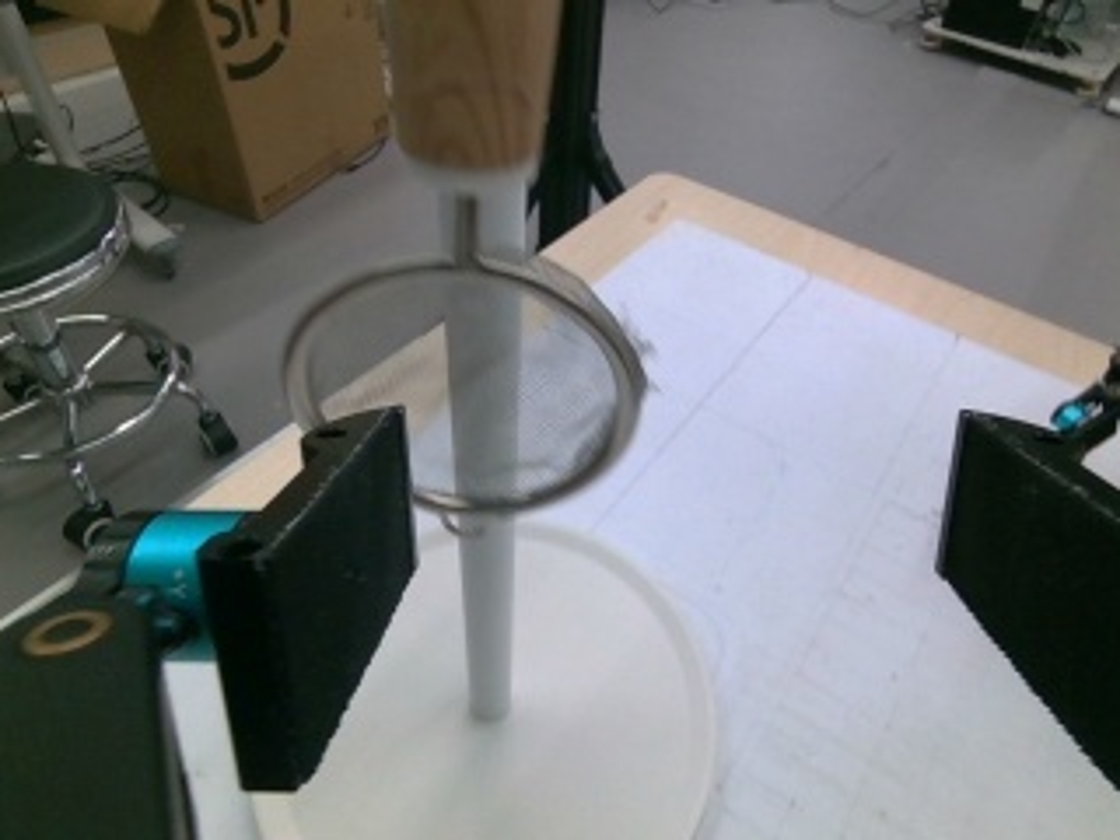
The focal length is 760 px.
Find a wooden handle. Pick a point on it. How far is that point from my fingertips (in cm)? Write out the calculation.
Where the fingertips would meet: pixel (670, 470), depth ≈ 11.4 cm
Wooden handle: pixel (467, 43), depth ≈ 13.3 cm
Ahead = object depth − fingertip depth = 13.3 − 11.4 = 1.9 cm
Right of the fingertips ≈ -3.4 cm
Down from the fingertips ≈ -7.4 cm
Total distance = √(ahead² + right² + down²) = √(1.9² + (-3.4)² + (-7.4)²) = 8.4 cm
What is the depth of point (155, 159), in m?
1.751
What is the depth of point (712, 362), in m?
0.543
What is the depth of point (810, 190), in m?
2.041
